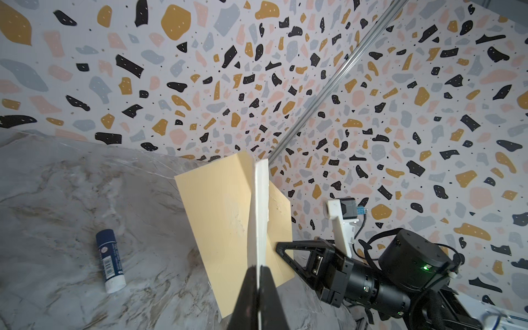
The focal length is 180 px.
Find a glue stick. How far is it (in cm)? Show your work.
Pixel: (112, 269)
Edge pixels: (104, 229), (116, 291)
Apparent span = √((116 - 104)² + (291 - 229)²) = 63 px
True span ≈ 9.9 cm
Depth = focal length · true span / apparent span = 180 · 9.9 / 63 = 28.3 cm
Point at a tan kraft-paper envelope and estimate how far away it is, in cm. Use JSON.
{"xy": [215, 187], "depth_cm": 30.9}
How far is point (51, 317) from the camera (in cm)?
24.3
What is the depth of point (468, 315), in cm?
26.9
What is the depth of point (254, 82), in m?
0.619
